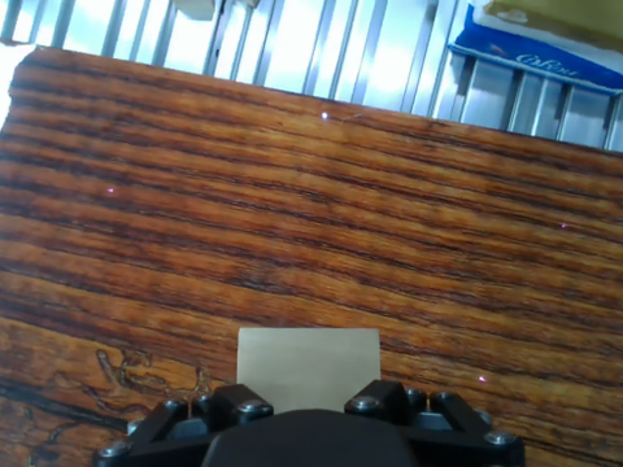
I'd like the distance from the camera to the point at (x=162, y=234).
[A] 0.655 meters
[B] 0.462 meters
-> [B]
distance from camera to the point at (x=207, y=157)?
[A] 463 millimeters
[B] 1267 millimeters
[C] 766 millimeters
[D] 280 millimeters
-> [A]
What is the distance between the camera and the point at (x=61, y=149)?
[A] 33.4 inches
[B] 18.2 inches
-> [B]
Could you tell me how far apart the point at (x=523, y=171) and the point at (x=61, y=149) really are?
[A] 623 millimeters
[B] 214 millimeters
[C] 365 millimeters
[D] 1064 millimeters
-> [C]
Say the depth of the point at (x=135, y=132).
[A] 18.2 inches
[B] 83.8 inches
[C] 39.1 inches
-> [A]
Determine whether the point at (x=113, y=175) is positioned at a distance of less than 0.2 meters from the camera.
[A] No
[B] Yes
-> [A]
